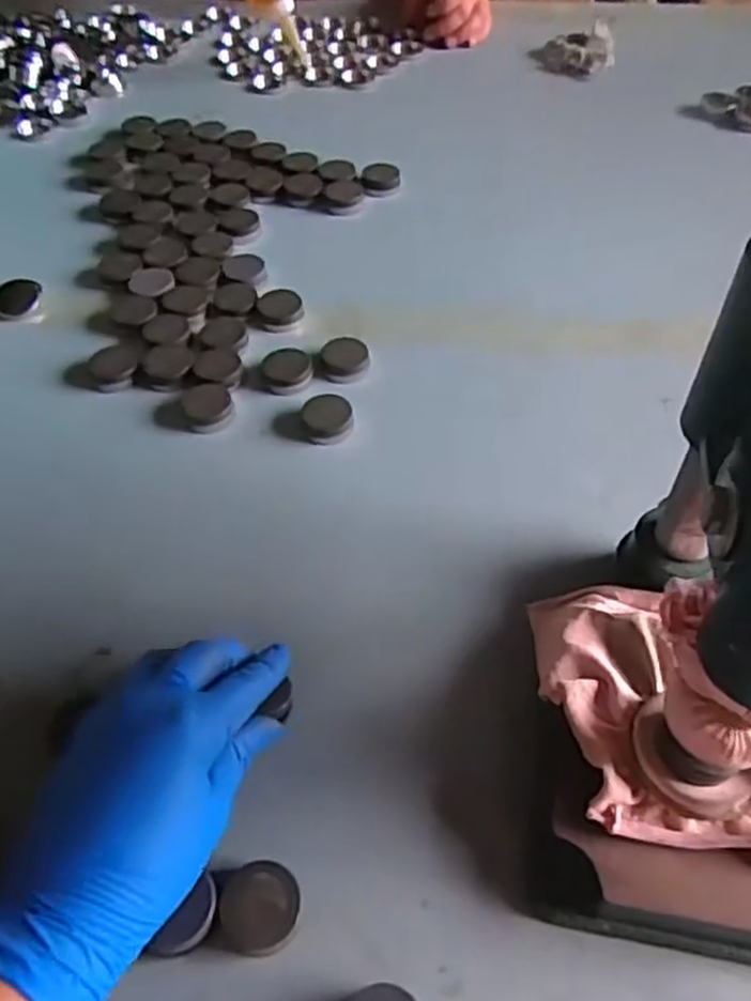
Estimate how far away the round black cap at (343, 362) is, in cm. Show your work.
Edges: (317, 359), (370, 359)
True span ≈ 3.6 cm
Span in pixels = 370 − 317 = 53 px
Focal length ≈ 790 px
Distance = focal length × true span / span in pixels = 790 × 3.6 / 53 = 53.7 cm
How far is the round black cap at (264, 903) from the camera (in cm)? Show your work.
Edges: (258, 860), (258, 957)
True span ≈ 3.9 cm
Span in pixels = 957 − 860 = 97 px
Distance = focal length × true span / span in pixels = 790 × 3.9 / 97 = 31.8 cm
